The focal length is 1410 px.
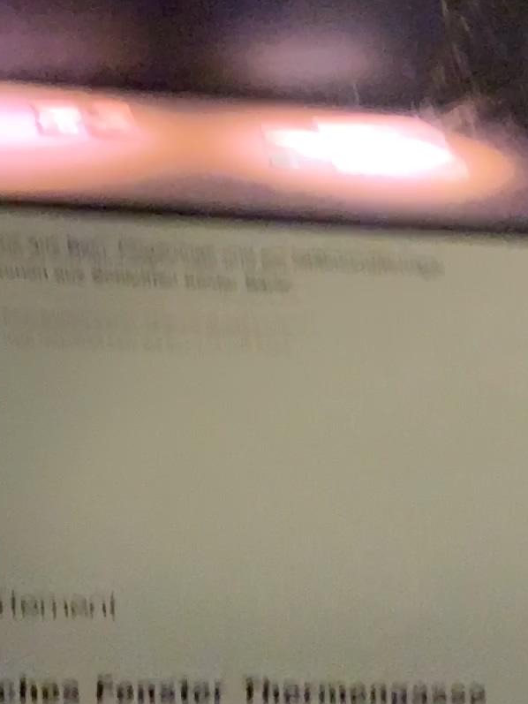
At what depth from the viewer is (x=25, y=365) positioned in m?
0.56

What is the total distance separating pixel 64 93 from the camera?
0.73 m

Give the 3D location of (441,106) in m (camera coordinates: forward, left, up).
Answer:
(0.75, -0.09, 0.13)

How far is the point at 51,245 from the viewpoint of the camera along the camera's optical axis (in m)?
0.54

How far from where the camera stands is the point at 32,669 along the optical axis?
23.9 inches

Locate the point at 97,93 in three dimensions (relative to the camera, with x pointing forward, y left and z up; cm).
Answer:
(74, 9, 13)

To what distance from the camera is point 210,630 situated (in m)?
0.61

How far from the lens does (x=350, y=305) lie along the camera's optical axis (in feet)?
1.83

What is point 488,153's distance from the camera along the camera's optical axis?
72cm

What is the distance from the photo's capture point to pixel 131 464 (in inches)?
22.6

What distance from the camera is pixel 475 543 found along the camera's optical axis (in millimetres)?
604

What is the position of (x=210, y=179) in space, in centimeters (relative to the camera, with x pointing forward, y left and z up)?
(61, 2, 7)
